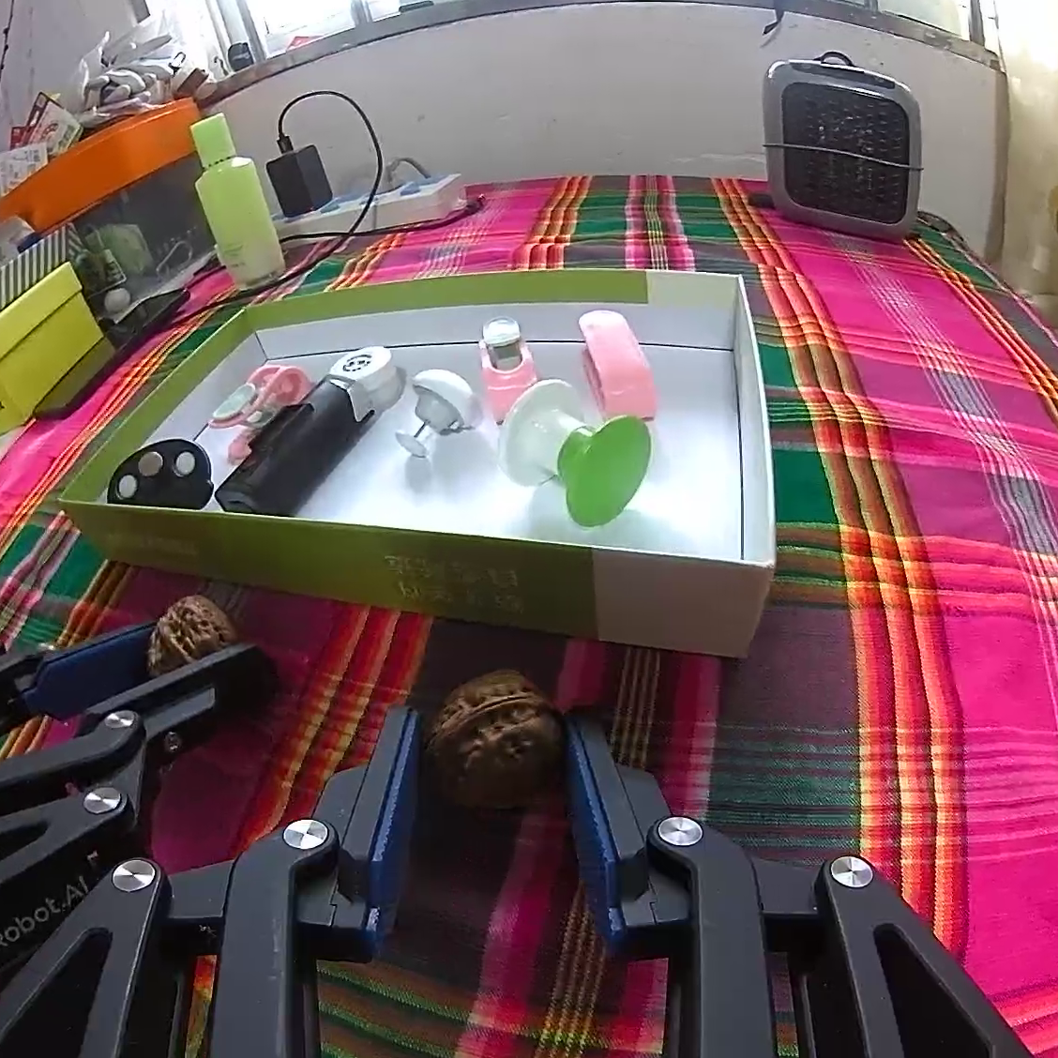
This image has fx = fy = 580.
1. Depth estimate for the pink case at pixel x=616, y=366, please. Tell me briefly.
Approximately 0.177m.
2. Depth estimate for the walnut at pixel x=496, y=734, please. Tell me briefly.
Approximately 0.108m.
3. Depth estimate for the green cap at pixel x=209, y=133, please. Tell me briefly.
Approximately 0.300m.
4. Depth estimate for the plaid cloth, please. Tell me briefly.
Approximately 0.115m.
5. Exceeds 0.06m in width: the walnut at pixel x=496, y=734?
no
